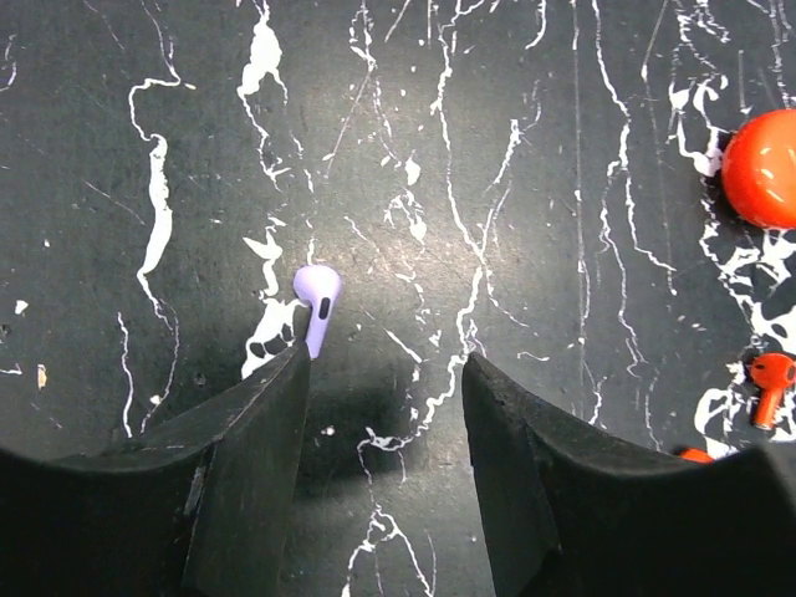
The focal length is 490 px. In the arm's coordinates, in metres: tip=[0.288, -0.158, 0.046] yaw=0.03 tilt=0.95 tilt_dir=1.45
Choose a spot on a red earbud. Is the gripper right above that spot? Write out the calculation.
Red earbud: at (771, 381)
Going straight down, the gripper lands at: (366, 358)
Error right in the picture ≈ 0.170 m
Error up in the picture ≈ -0.010 m
Picture right, in the arm's axes = (cos(yaw), sin(yaw)) = (cos(0.03), sin(0.03)) = (1.000, 0.030)
Picture up, in the arm's axes = (-sin(yaw), cos(yaw)) = (-0.030, 1.000)
Move = error right * picture right + error up * picture up = 0.170 * (1.000, 0.030) + (-0.010) * (-0.030, 1.000) = (0.170, -0.005) m
Goal = tip + move = (0.288, -0.158) + (0.170, -0.005) = (0.458, -0.163) m
Distance to move = sqrt(0.170^2 + (-0.005)^2) = 0.170 m
Lined up (within 0.02 m)? 0.170 >= 0.02, so no
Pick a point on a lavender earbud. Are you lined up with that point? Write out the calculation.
Lavender earbud: at (317, 306)
Going straight down, the gripper lands at: (366, 358)
Error right in the picture ≈ -0.018 m
Error up in the picture ≈ 0.019 m
Picture right, in the arm's axes = (cos(yaw), sin(yaw)) = (cos(0.03), sin(0.03)) = (1.000, 0.030)
Picture up, in the arm's axes = (-sin(yaw), cos(yaw)) = (-0.030, 1.000)
Move = error right * picture right + error up * picture up = -0.018 * (1.000, 0.030) + 0.019 * (-0.030, 1.000) = (-0.019, 0.018) m
Goal = tip + move = (0.288, -0.158) + (-0.019, 0.018) = (0.269, -0.140) m
Distance to move = sqrt((-0.019)^2 + 0.018^2) = 0.026 m
Lined up (within 0.02 m)? 0.026 >= 0.02, so no
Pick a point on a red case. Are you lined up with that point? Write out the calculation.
Red case: at (765, 168)
Going straight down, the gripper lands at: (366, 358)
Error right in the picture ≈ 0.155 m
Error up in the picture ≈ 0.075 m
Picture right, in the arm's axes = (cos(yaw), sin(yaw)) = (cos(0.03), sin(0.03)) = (1.000, 0.030)
Picture up, in the arm's axes = (-sin(yaw), cos(yaw)) = (-0.030, 1.000)
Move = error right * picture right + error up * picture up = 0.155 * (1.000, 0.030) + 0.075 * (-0.030, 1.000) = (0.153, 0.080) m
Goal = tip + move = (0.288, -0.158) + (0.153, 0.080) = (0.441, -0.078) m
Distance to move = sqrt(0.153^2 + 0.080^2) = 0.173 m
Lined up (within 0.02 m)? 0.173 >= 0.02, so no
